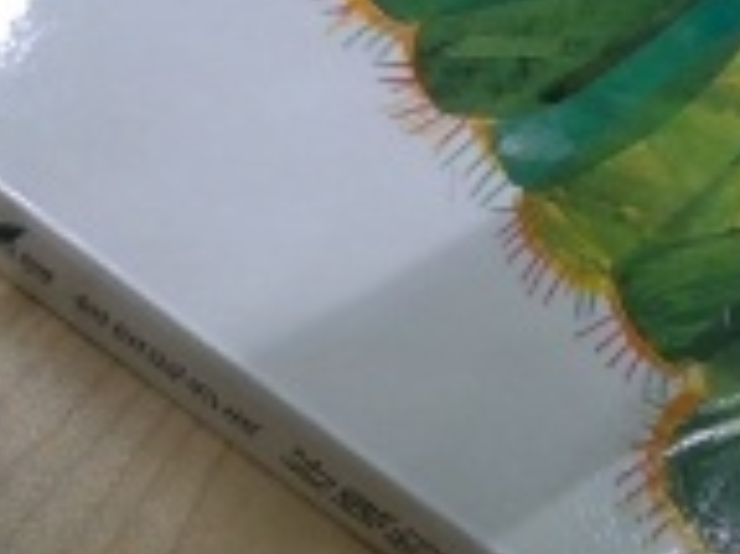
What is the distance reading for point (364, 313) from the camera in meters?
0.121

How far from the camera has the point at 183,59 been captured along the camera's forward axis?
120mm

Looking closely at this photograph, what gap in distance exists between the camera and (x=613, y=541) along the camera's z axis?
123 mm

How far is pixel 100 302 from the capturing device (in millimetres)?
117

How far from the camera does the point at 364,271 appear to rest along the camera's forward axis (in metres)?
0.122

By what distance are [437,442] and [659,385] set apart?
24mm

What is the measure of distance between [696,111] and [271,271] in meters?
0.050

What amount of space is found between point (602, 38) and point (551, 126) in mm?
12

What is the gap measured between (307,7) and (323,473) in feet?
0.168

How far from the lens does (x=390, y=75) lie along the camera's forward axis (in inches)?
4.99

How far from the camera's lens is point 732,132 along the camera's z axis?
0.125 m

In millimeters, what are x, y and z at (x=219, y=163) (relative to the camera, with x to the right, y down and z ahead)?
(-16, -12, 120)

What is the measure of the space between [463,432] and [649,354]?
0.021 metres

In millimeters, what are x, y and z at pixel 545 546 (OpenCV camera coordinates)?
(17, 27, 121)

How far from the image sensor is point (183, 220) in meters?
0.117

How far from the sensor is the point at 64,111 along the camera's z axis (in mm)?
115

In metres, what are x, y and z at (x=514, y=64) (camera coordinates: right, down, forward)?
(0.016, -0.024, 0.129)
